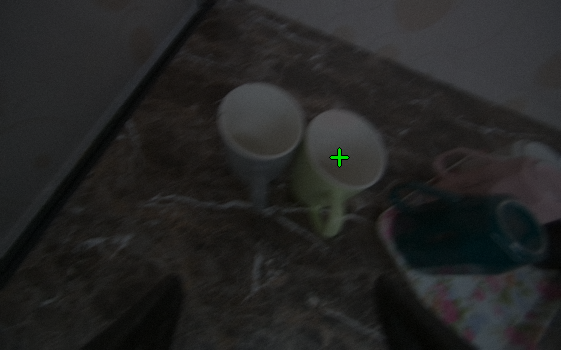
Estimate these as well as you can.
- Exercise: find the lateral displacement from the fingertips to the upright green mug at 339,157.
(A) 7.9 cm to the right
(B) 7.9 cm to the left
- A
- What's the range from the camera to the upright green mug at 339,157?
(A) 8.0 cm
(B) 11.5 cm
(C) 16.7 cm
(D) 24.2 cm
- D
